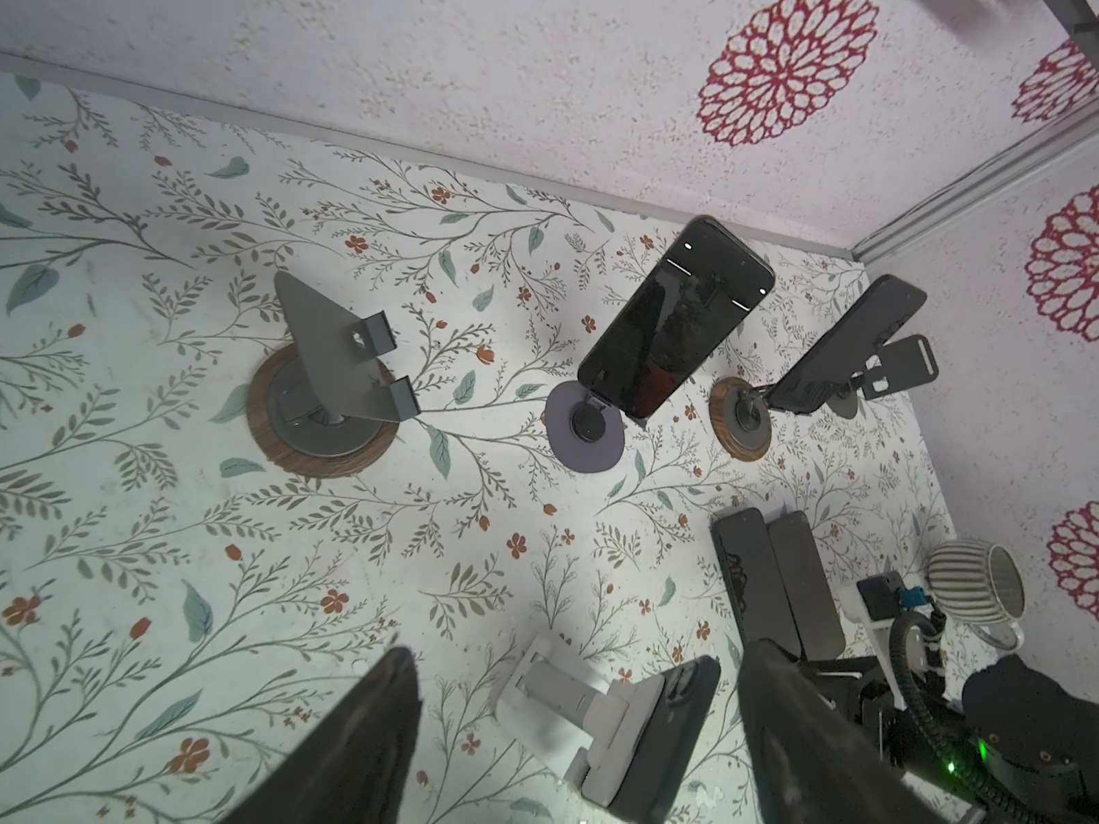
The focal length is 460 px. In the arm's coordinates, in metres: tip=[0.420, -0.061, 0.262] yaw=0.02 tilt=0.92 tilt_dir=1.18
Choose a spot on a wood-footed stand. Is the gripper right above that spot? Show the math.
Wood-footed stand: pixel (306, 465)
Going straight down, the gripper lands at: (400, 619)
Error right in the picture ≈ -0.070 m
Error up in the picture ≈ 0.089 m
Picture right, in the arm's axes = (cos(yaw), sin(yaw)) = (cos(0.02), sin(0.02)) = (1.000, 0.020)
Picture up, in the arm's axes = (-sin(yaw), cos(yaw)) = (-0.020, 1.000)
Move = error right × picture right + error up × picture up = -0.070 × (1.000, 0.020) + 0.089 × (-0.020, 1.000) = (-0.072, 0.088) m
New position = tip + move = (0.420, -0.061) + (-0.072, 0.088) = (0.348, 0.027) m
Length of the move = √((-0.072)² + 0.088²) = 0.114 m
Lined up (within 0.02 m)? 0.114 ≥ 0.02, so no
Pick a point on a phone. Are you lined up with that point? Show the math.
Phone: pixel (709, 281)
Going straight down, the gripper lands at: (400, 619)
Error right in the picture ≈ 0.147 m
Error up in the picture ≈ 0.194 m
Picture right, in the arm's axes = (cos(yaw), sin(yaw)) = (cos(0.02), sin(0.02)) = (1.000, 0.020)
Picture up, in the arm's axes = (-sin(yaw), cos(yaw)) = (-0.020, 1.000)
Move = error right × picture right + error up × picture up = 0.147 × (1.000, 0.020) + 0.194 × (-0.020, 1.000) = (0.143, 0.197) m
New position = tip + move = (0.420, -0.061) + (0.143, 0.197) = (0.563, 0.136) m
Length of the move = √(0.143² + 0.197²) = 0.243 m
Lined up (within 0.02 m)? 0.243 ≥ 0.02, so no
